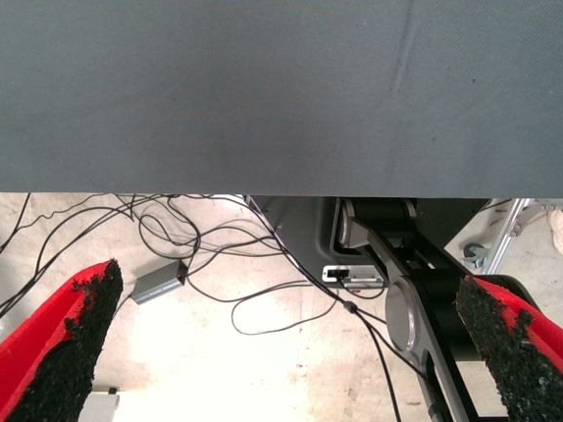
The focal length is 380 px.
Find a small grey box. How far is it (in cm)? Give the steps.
Location: (169, 277)
Endpoints: (131, 294), (188, 268)
Span in pixels = sqrt((188 - 131)^2 + (294 - 268)^2) = 63 px
Real span: about 23.9 cm
Distance = focal length * real span / span in pixels = 380 * 23.9 / 63 = 144.2 cm
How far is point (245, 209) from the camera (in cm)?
135.6
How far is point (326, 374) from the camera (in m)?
1.856
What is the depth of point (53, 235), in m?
1.407
